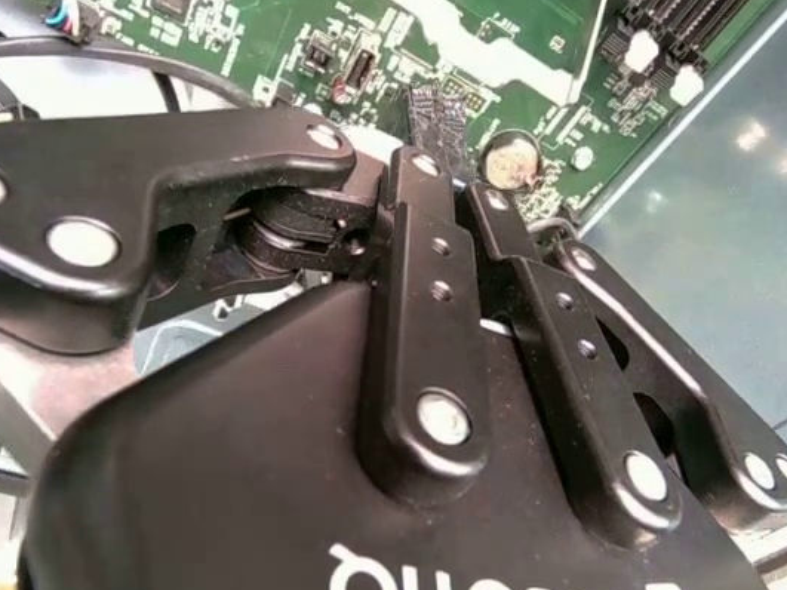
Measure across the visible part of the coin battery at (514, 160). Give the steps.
Real span ≈ 2.3 cm
Edges: (482, 151), (542, 169)
Span in the image = √((542 - 482)² + (169 - 151)²) = 63 px
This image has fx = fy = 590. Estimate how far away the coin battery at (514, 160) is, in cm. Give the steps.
Depth = focal length × real span / span in the image = 590 × 2.3 / 63 = 21.5 cm
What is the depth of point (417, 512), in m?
0.068
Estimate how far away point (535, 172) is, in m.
0.213
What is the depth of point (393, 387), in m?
0.070
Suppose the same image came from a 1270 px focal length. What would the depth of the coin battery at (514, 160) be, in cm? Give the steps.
Depth = focal length × real span / span in the image = 1270 × 2.3 / 63 = 46.4 cm
